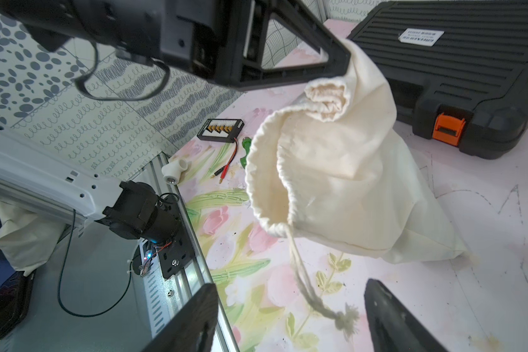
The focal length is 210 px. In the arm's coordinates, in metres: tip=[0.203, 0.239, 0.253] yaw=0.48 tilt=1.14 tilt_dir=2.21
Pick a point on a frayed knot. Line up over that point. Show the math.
Frayed knot: pixel (345, 318)
Where the gripper would land: (351, 328)
Offset right in the picture ≈ -0.006 m
Offset up in the picture ≈ 0.011 m
Picture right, in the arm's axes = (cos(yaw), sin(yaw)) = (cos(0.48), sin(0.48)) = (0.887, 0.462)
Picture up, in the arm's axes = (-sin(yaw), cos(yaw)) = (-0.462, 0.887)
Move = offset right × picture right + offset up × picture up = -0.006 × (0.887, 0.462) + 0.011 × (-0.462, 0.887) = (-0.010, 0.007) m
New position = tip + move = (0.203, 0.239) + (-0.010, 0.007) = (0.193, 0.246) m
Length of the move = √((-0.010)² + 0.007²) = 0.012 m
Already lined up (within 0.02 m)? 0.012 < 0.02, so yes
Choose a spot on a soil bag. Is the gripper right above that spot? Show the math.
Soil bag: pixel (333, 171)
Where the gripper would land: (351, 328)
Offset right in the picture ≈ 0.024 m (measured parallel to the ground, though from here the point appears left of the landing spot)
Offset up in the picture ≈ 0.075 m
Picture right, in the arm's axes = (cos(yaw), sin(yaw)) = (cos(0.48), sin(0.48)) = (0.887, 0.462)
Picture up, in the arm's axes = (-sin(yaw), cos(yaw)) = (-0.462, 0.887)
Move = offset right × picture right + offset up × picture up = 0.024 × (0.887, 0.462) + 0.075 × (-0.462, 0.887) = (-0.013, 0.078) m
New position = tip + move = (0.203, 0.239) + (-0.013, 0.078) = (0.190, 0.317) m
Length of the move = √((-0.013)² + 0.078²) = 0.079 m
Lined up (within 0.02 m)? 0.079 ≥ 0.02, so no
